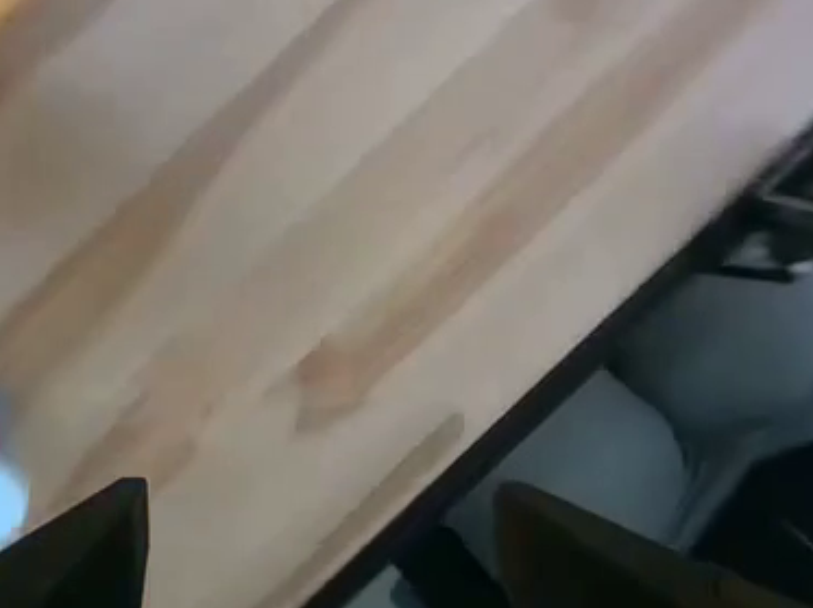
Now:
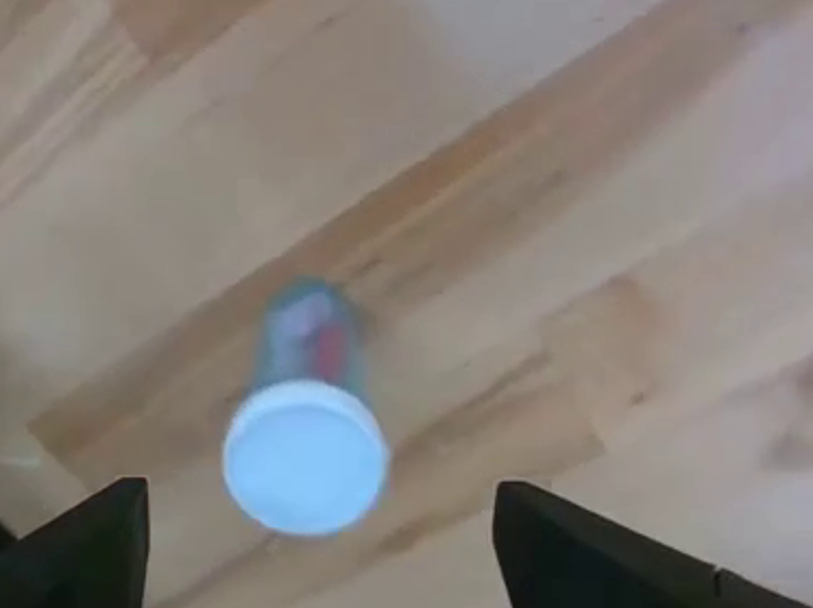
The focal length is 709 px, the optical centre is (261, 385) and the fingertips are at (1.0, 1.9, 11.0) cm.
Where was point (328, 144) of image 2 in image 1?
out of view
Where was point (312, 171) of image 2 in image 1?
out of view
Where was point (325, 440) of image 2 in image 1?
out of view
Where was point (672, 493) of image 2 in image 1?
[251, 464]
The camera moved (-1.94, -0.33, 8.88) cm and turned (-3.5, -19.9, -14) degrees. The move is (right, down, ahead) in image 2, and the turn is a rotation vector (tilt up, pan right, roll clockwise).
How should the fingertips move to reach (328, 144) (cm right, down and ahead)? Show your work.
Same point in image 1: out of view, so can't triangulate
Depth by eye ≈ 14.7 cm
Right of the camera = (x - centre x) × depth / focal length = (328 - 261) × 14.7 / 709 = 1.4 cm
Down from the camera = (y - centre y) × depth / focal length = (144 - 385) × 14.7 / 709 = -5.0 cm
From the fingertips = (right, down, depth) - fingertips = (1.4, -5.0, 14.7) - (1.0, 1.9, 11.0) = (0.4, -6.9, 3.7) cm
Between the fingers? no
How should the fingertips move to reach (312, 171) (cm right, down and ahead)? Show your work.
Same point in image 1: out of view, so can't triangulate
Depth by eye ≈ 15.0 cm
Right of the camera = (x - centre x) × depth / focal length = (312 - 261) × 15.0 / 709 = 1.1 cm
Down from the camera = (y - centre y) × depth / focal length = (171 - 385) × 15.0 / 709 = -4.5 cm
From the fingertips = (right, down, depth) - fingertips = (1.1, -4.5, 15.0) - (1.0, 1.9, 11.0) = (0.1, -6.4, 4.0) cm
Between the fingers? no
